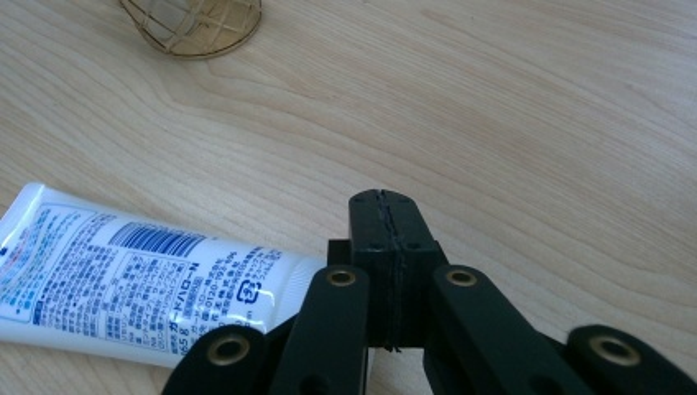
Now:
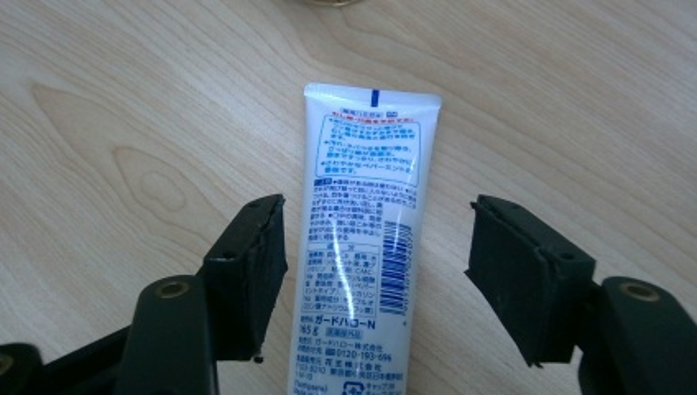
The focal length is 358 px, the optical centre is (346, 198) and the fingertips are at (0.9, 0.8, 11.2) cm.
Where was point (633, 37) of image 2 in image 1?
[474, 63]
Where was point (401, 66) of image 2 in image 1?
[259, 102]
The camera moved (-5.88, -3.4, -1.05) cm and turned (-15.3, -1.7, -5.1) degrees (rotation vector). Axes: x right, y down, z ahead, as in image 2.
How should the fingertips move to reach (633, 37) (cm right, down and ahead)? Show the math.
Match in image 1: (474, 63)
Lens distortion: small
Without the rotation = (474, 63) rotated by (15.3, 1.7, 5.1) degrees = (525, -49)
Disparity in x = 525 - 633 = -108 px
Pixels from centre = 525 - 346 = 179 px
Depth = (focal length * move right - pixels from centre * move ahead) / disparity = (358 * (-5.88) - 179 * (-1.05)) / (-108) = (-2105.04 - (-187.95)) / (-108) = -1917.09 / (-108) = 17.8 cm
Right of the camera ≈ 14.4 cm
Down from the camera ≈ -8.1 cm
Offset = (right, down, depth) - fingertips = (14.4, -8.1, 17.8) - (0.9, 0.8, 11.2) = (13.5, -8.9, 6.6) cm
Is that point where the fingertips would close? no
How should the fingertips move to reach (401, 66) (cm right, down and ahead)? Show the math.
Match in image 1: (259, 102)
Lens distortion: small
Without the rotation = (259, 102) rotated by (15.3, 1.7, 5.1) degrees = (275, -18)
Disparity in x = 275 - 401 = -126 px
Pixels from centre = 275 - 346 = -71 px
Depth = (focal length * move right - pixels from centre * move ahead) / disparity = (358 * (-5.88) - (-71) * (-1.05)) / (-126) = (-2105.04 - 74.55) / (-126) = -2179.59 / (-126) = 17.3 cm
Right of the camera = (x - centre x) * depth / focal length = (401 - 346) * 17.3 / 358 = 2.7 cm
Down from the camera = (y - centre y) * depth / focal length = (66 - 198) * 17.3 / 358 = -6.4 cm
Offset = (right, down, depth) - fingertips = (2.7, -6.4, 17.3) - (0.9, 0.8, 11.2) = (1.8, -7.2, 6.1) cm
Is that point where the fingertips would close? no
